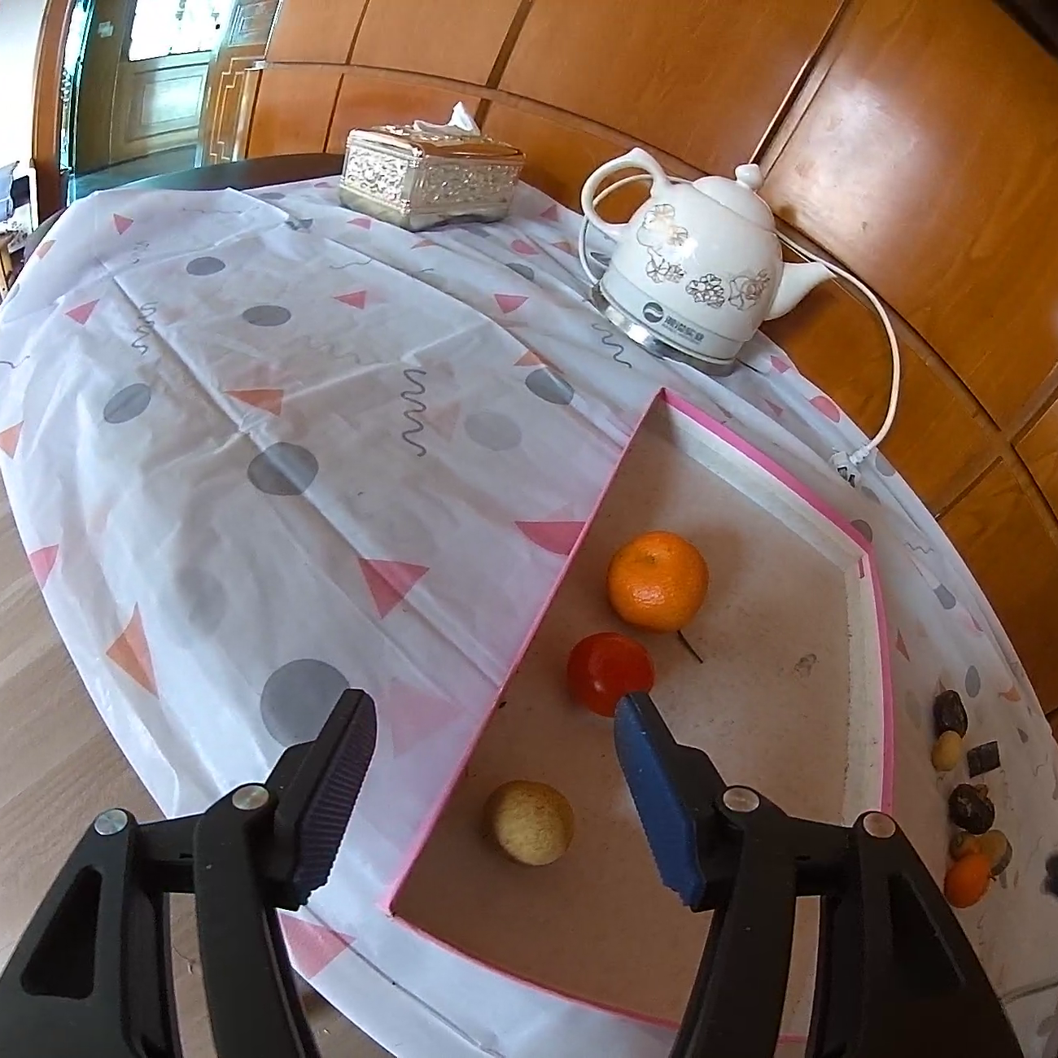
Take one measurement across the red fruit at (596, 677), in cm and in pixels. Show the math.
Real size ≈ 3.0 cm
Edges: (571, 695), (643, 646)
Apparent size = √((643 − 571)² + (695 − 646)²) = 87 px
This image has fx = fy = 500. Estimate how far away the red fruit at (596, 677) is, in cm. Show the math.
Distance = focal length × real size / apparent size = 500 × 3.0 / 87 = 17.2 cm
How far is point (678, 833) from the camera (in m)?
0.069
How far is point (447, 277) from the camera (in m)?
0.348
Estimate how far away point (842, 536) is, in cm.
27.5
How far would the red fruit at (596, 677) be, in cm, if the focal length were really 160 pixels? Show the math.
Distance = focal length × real size / apparent size = 160 × 3.0 / 87 = 5.5 cm
